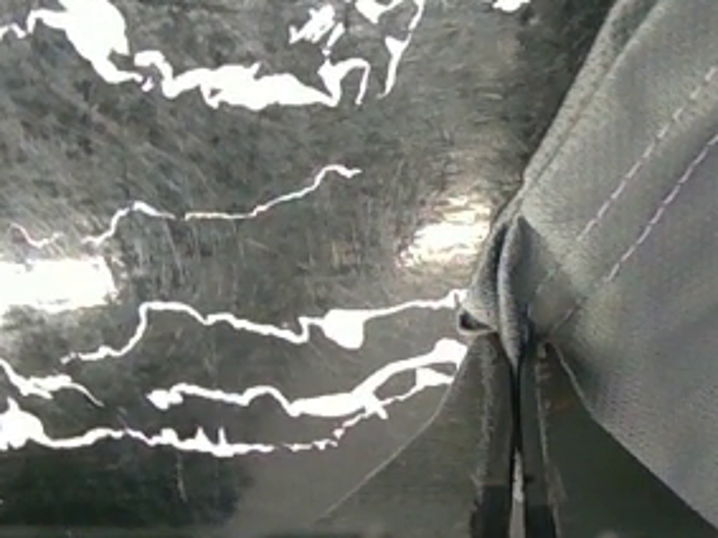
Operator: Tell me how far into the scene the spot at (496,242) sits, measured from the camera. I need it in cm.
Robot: 14
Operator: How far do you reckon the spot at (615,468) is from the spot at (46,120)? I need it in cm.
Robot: 10
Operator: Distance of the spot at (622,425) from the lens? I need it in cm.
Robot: 15
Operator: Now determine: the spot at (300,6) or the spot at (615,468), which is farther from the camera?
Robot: spot at (300,6)
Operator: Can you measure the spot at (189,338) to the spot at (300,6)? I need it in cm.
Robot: 6
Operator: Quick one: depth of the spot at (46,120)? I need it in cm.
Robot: 16
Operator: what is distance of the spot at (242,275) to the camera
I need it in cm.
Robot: 16
